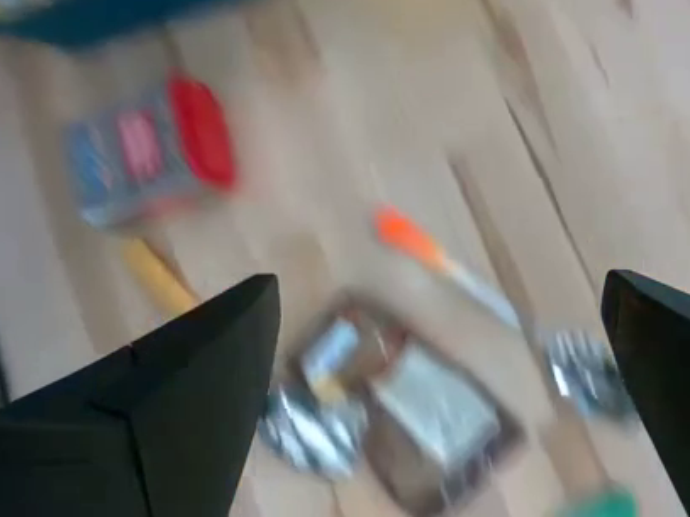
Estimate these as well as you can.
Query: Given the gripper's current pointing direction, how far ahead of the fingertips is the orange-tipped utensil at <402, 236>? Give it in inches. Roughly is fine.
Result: 8
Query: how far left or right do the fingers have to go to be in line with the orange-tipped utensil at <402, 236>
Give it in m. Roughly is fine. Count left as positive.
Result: 0.01
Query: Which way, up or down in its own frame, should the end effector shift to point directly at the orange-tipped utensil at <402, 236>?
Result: down
